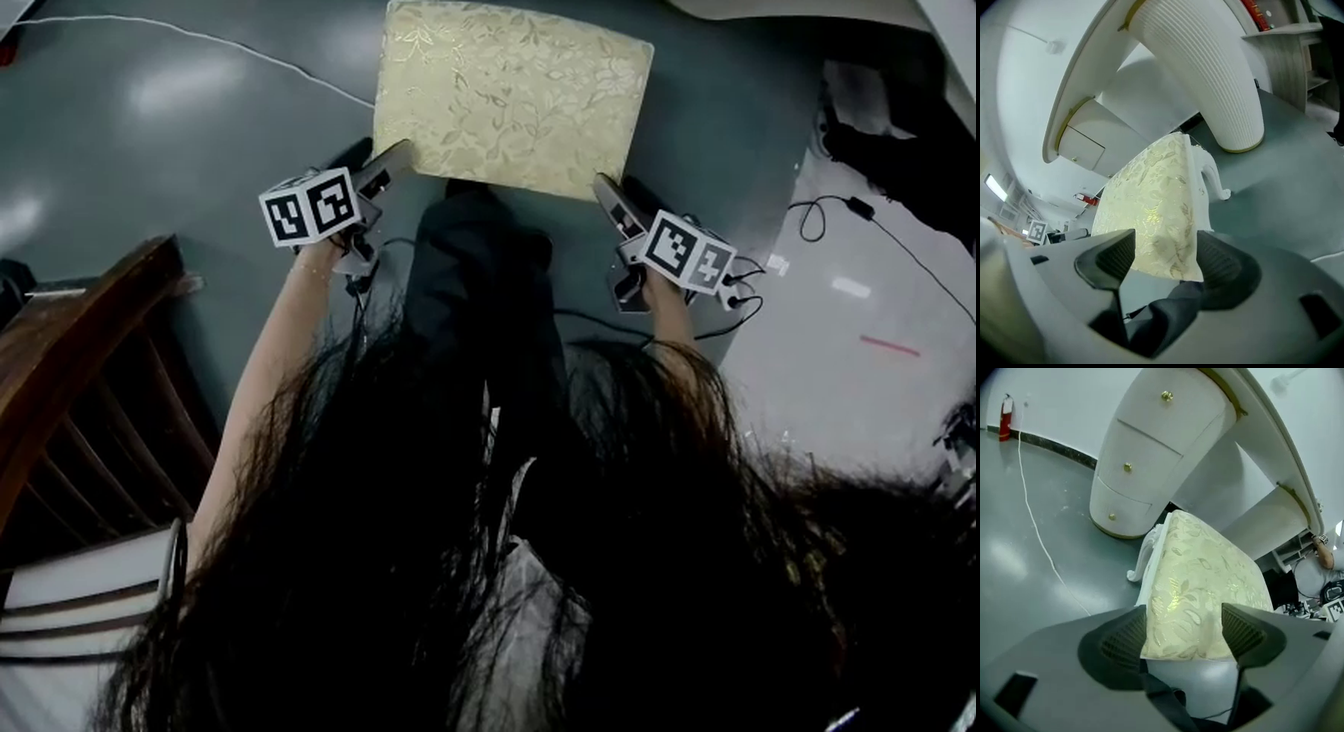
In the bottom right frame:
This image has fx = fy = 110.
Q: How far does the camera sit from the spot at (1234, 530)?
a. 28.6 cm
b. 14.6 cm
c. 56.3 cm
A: c
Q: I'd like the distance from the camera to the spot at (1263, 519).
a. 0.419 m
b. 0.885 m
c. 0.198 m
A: a
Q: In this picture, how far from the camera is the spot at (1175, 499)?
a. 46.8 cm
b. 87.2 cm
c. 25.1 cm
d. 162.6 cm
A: b
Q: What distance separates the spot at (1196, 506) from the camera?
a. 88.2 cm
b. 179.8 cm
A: a
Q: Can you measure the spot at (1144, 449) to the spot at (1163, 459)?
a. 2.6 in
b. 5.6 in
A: a
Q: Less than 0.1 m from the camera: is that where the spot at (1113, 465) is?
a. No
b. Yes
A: a
